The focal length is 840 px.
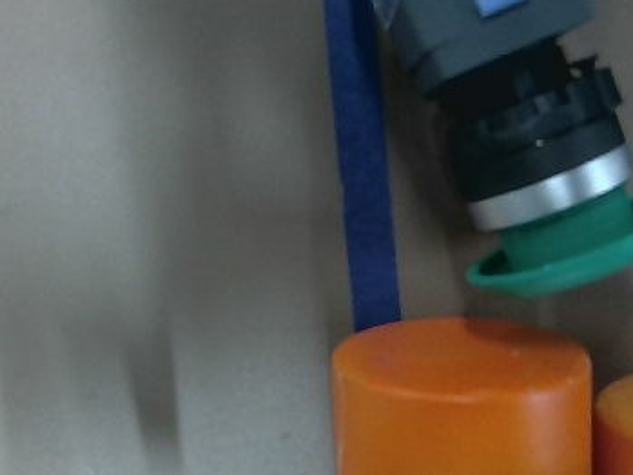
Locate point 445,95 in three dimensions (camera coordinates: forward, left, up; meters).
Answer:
(0.150, -0.023, 0.026)

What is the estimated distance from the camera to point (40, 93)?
166mm

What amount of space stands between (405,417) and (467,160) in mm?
44

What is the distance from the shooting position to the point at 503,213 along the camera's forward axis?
0.139 meters

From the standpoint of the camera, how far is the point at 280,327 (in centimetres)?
17.5

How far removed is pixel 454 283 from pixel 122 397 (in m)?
0.073

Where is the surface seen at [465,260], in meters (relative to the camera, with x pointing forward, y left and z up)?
(0.174, -0.031, -0.005)

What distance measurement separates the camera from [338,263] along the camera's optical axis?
173 millimetres

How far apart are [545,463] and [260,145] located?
0.080m

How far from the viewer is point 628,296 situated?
6.94 inches

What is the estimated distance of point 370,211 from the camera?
172mm

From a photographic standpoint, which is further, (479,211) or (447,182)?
(447,182)

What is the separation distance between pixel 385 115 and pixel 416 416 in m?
0.063

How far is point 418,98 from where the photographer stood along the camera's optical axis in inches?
6.61

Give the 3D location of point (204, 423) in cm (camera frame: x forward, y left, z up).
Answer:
(17.8, 2.4, -3.9)

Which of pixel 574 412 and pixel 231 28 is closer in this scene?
pixel 574 412

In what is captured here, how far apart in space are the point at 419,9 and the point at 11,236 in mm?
94

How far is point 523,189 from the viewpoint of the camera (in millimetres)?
135

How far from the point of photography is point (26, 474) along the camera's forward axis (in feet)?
0.589

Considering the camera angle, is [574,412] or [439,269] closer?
[574,412]

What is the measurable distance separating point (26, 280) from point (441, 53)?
0.096m
